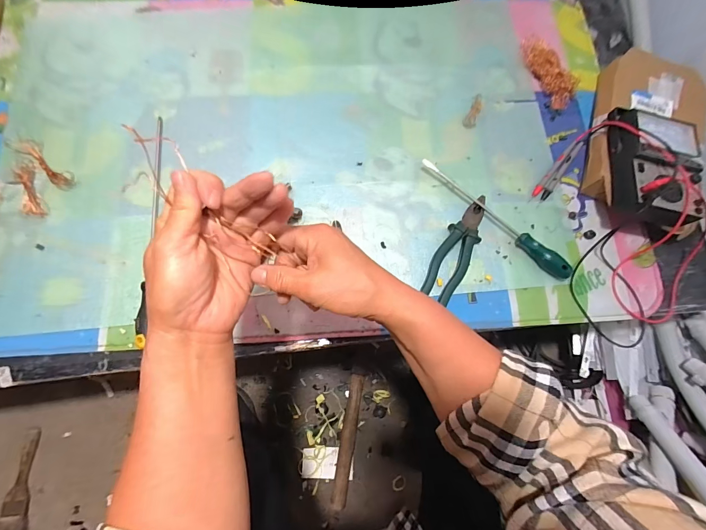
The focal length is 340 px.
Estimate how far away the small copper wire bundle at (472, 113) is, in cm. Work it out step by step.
Edges: (481, 94), (464, 127)
Physical size: about 6.5 cm
Apparent size = sqrt((481 - 464)^2 + (127 - 94)^2) = 37 px
Distance from the camera = focal length * physical size / apparent size = 340 * 6.5 / 37 = 59.7 cm
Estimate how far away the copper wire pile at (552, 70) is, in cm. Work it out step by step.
Edges: (523, 40), (565, 108)
Physical size: about 14.9 cm
Apparent size = sqrt((565 - 523)^2 + (108 - 40)^2) = 80 px
Distance from the camera = focal length * physical size / apparent size = 340 * 14.9 / 80 = 63.3 cm
